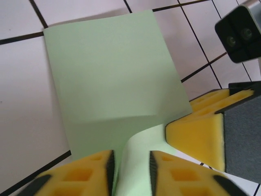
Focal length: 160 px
Operator: Are my finger tips less than 20cm off from the sheet at (110, 73)? Reply YES or NO.
Robot: YES
